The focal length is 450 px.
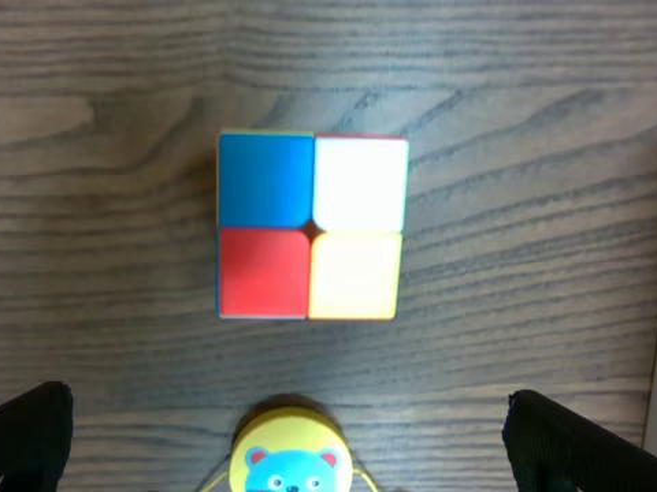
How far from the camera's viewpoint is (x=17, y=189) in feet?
0.497

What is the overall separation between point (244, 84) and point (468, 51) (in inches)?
3.23

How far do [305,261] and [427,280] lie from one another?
77 mm

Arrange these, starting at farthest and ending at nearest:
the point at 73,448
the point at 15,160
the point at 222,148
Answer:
the point at 73,448 → the point at 15,160 → the point at 222,148

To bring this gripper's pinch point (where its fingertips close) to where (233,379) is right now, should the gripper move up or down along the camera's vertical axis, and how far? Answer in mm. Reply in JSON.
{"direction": "down", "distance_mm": 20}

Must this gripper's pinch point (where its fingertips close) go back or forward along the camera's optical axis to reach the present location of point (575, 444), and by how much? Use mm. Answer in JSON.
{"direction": "back", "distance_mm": 19}

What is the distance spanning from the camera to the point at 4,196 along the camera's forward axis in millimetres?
151

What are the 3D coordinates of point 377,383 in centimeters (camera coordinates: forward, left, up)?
(18.6, -2.0, -5.7)

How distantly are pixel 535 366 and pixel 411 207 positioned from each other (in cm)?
8.9

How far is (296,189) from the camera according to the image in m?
0.115

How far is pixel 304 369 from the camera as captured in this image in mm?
180

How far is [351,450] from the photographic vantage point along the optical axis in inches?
7.49

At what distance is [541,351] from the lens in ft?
0.636

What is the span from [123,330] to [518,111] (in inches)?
6.77

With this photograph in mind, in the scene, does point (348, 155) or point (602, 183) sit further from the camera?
point (602, 183)

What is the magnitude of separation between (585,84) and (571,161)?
29 millimetres

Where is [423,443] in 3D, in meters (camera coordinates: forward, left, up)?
(0.195, -0.041, -0.085)

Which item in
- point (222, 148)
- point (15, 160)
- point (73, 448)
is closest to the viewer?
point (222, 148)

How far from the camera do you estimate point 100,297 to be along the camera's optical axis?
6.42 inches

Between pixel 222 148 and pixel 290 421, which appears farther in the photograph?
pixel 290 421

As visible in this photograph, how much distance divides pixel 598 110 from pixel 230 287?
0.507 feet

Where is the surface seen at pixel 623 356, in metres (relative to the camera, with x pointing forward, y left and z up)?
(0.200, -0.126, -0.047)

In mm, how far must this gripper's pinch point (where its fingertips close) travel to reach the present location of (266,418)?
89

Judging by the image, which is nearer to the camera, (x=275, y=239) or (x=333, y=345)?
(x=275, y=239)

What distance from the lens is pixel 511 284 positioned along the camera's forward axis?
0.609 feet

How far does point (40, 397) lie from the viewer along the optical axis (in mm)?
80

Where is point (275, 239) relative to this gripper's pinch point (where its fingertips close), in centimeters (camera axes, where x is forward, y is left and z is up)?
(2.3, 0.5, 3.6)
